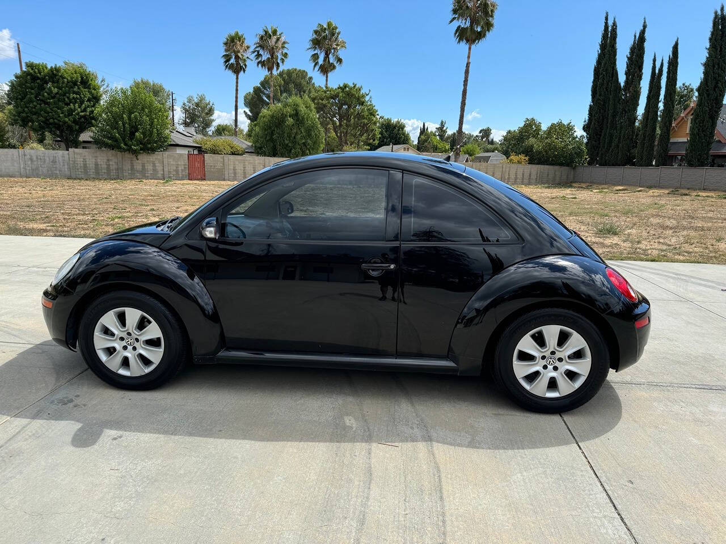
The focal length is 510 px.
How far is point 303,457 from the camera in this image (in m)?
2.78

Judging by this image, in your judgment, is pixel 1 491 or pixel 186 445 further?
pixel 186 445

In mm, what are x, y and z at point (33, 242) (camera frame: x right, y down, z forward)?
(-5905, -534, 9078)

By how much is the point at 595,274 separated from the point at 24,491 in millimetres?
3345

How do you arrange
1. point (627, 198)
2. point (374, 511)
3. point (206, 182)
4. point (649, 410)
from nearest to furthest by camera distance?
point (374, 511)
point (649, 410)
point (627, 198)
point (206, 182)

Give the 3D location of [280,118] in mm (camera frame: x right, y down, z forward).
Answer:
(-6547, -12217, 40156)

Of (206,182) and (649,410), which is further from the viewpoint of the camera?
(206,182)

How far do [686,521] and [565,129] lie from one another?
5144 centimetres

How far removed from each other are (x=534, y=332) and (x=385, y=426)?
3.58 ft

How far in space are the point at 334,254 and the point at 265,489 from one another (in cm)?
143

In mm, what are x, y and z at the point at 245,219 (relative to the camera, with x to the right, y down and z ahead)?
(-799, -356, 3436)

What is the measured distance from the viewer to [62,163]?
34.1 metres

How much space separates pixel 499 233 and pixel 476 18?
127ft

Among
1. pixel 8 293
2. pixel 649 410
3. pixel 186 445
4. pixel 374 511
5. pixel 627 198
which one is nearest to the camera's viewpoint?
pixel 374 511

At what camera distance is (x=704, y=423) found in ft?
10.6

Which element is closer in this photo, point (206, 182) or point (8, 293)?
point (8, 293)

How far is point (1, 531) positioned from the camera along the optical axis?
217cm

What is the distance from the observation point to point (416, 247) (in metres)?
3.23

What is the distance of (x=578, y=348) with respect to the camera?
3.15m

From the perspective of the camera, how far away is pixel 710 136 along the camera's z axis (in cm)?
3659

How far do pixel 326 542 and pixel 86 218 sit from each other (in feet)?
45.0

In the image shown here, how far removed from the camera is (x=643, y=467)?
276 centimetres

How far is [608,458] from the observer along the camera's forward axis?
2.84m
